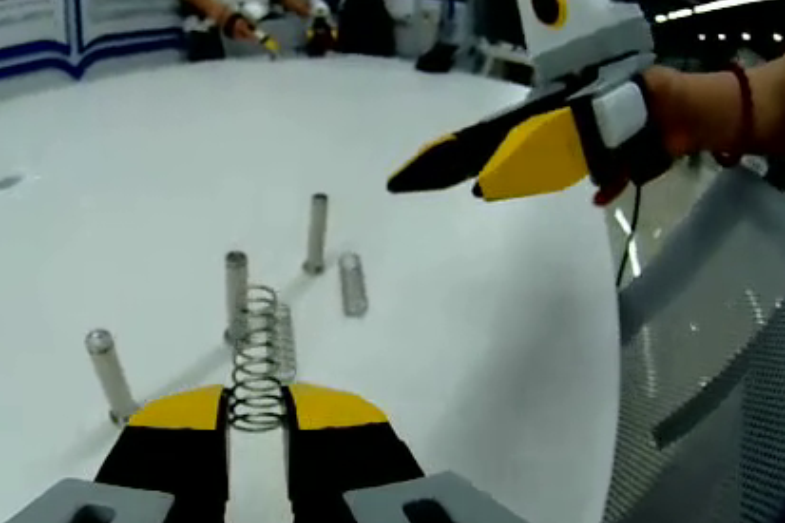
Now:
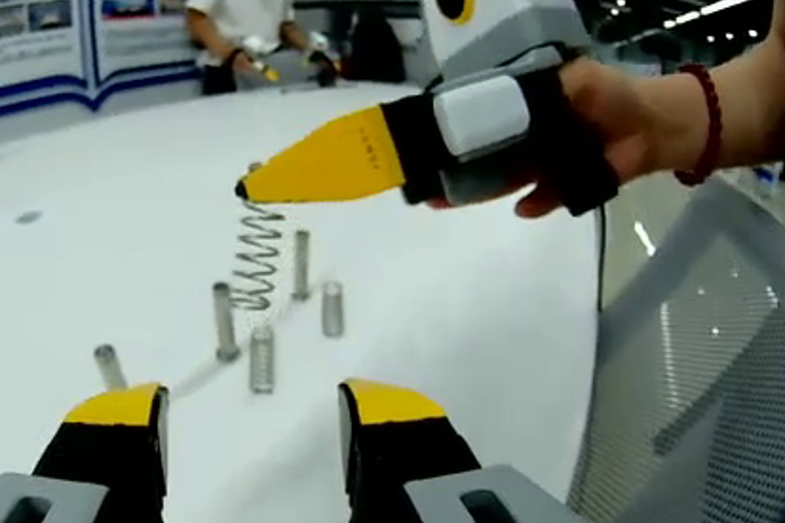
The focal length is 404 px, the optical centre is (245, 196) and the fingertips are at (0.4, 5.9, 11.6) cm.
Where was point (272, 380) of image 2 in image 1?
[293, 365]
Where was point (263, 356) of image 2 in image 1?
[281, 338]
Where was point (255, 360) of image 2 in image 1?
[273, 342]
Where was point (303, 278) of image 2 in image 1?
[319, 248]
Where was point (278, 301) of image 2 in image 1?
[290, 274]
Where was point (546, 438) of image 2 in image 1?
[581, 419]
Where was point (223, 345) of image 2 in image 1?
[234, 324]
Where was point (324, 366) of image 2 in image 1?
[345, 348]
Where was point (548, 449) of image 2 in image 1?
[588, 435]
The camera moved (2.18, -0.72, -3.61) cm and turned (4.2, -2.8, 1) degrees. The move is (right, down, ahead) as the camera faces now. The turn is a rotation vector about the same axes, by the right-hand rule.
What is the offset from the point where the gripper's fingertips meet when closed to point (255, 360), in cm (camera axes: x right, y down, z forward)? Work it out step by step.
Same point in image 1: (273, 342)
Lens distortion: small
With the camera's turn undone = (273, 342) rotated by (-4.2, 2.8, -1) degrees = (297, 377)
Disparity in x = 297 - 255 = 42 px
Pixels from centre = 297 - 245 = 52 px
Depth = (focal length × move right - pixels from centre × move ahead) / disparity = (404 × 2.18 - 52 × (-3.61)) / 42 = (880.72 - (-187.72)) / 42 = 1068.44 / 42 = 25.4 cm
Right of the camera ≈ 0.7 cm
Down from the camera ≈ 11.0 cm
Offset = (right, down, depth) - fingertips = (0.7, 11.0, 25.4) - (0.4, 5.9, 11.6) = (0.3, 5.1, 13.8) cm
Would closing now pinch that exact spot? no
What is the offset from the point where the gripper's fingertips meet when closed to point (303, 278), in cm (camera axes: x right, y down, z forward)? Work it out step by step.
Same point in image 1: (319, 248)
Lens distortion: small
With the camera's turn undone = (319, 248) rotated by (-4.2, 2.8, -1) degrees = (342, 278)
Disparity in x = 342 - 303 = 39 px
Pixels from centre = 342 - 245 = 97 px
Depth = (focal length × move right - pixels from centre × move ahead) / disparity = (404 × 2.18 - 97 × (-3.61)) / 39 = (880.72 - (-350.17)) / 39 = 1230.89 / 39 = 31.6 cm
Right of the camera ≈ 4.6 cm
Down from the camera ≈ 6.6 cm
Offset = (right, down, depth) - fingertips = (4.6, 6.6, 31.6) - (0.4, 5.9, 11.6) = (4.2, 0.7, 20.0) cm
Would closing now pinch that exact spot? no
